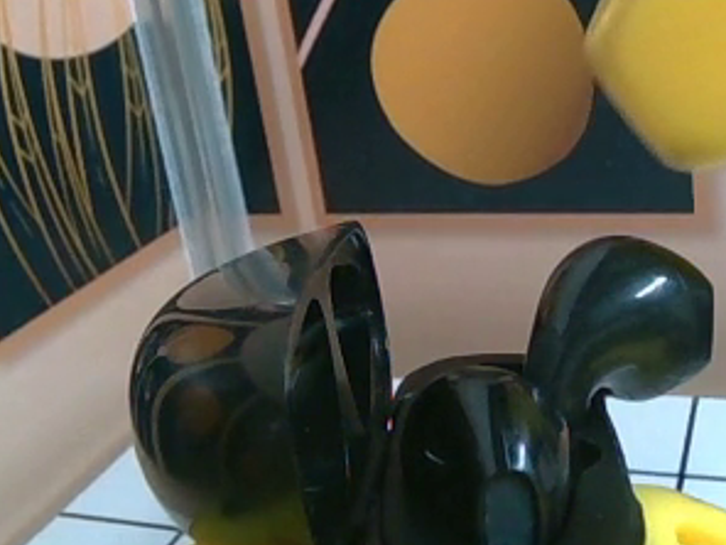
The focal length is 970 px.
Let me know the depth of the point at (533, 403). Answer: About 7.1 centimeters
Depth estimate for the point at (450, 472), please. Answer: About 6.9 centimeters
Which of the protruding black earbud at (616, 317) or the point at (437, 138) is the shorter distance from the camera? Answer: The protruding black earbud at (616, 317)
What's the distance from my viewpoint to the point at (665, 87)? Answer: About 8.0 centimeters
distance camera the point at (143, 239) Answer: About 80.9 centimeters
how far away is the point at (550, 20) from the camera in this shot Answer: About 68.6 centimeters
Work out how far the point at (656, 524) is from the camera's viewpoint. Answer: About 7.8 centimeters
